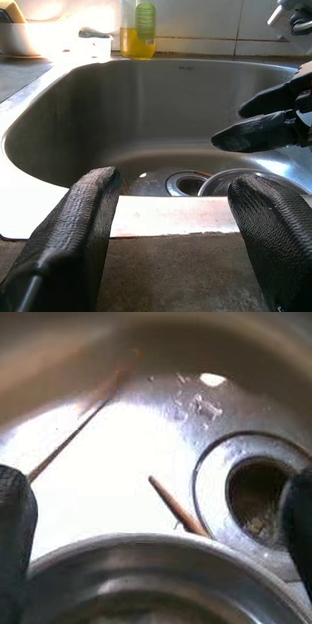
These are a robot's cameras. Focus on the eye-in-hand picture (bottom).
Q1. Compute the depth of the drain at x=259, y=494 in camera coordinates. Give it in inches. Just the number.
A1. 13.3

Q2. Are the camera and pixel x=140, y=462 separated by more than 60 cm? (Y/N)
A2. N.

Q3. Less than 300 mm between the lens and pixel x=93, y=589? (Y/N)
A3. Y.

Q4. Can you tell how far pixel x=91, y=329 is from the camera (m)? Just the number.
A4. 0.334

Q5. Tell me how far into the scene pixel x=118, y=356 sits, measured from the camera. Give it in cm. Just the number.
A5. 34.2

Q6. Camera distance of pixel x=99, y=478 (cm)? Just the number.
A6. 30.3

